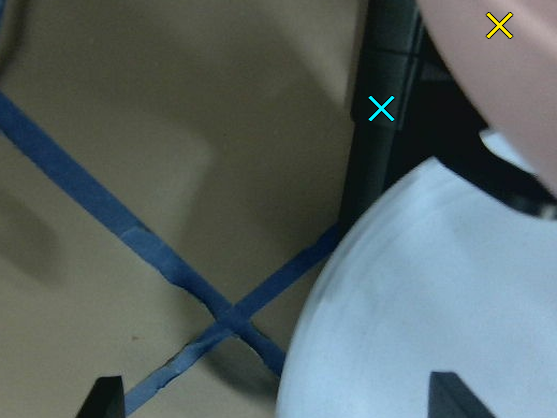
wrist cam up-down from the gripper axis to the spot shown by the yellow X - up 9.3 centimeters
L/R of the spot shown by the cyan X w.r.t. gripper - right
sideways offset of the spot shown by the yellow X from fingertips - right 2.7 centimeters
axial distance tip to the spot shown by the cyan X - 0.7 centimeters
